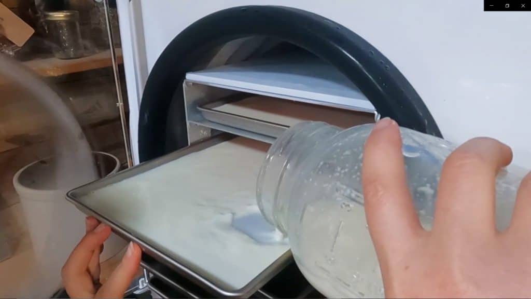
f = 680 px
Q: Estimate the distance from the camera to the stainless steel tray at (x=157, y=252). Measure in inches.
A: 24.4
Q: Estimate the distance from the camera to the black rubber door gasket at (x=287, y=29). Measure in inches.
A: 25.3
Q: The stainless steel tray at (x=157, y=252) to the black rubber door gasket at (x=287, y=29), how far? Measure in inches.
A: 9.4
Q: Find the real distance, not the image one, between point (x=416, y=137) and point (x=497, y=91). Measure in inches.
A: 3.0
Q: Point (x=497, y=91) is how far from the camera? Measure in inches.
A: 22.0
Q: whats closer to the camera point (x=198, y=231) or point (x=169, y=169)
A: point (x=198, y=231)
Q: What depth does the camera see point (x=416, y=137) at? Measure in inches.
A: 23.0
Q: Work out how far point (x=198, y=231) is from point (x=169, y=169). Measure in inches.
A: 5.8
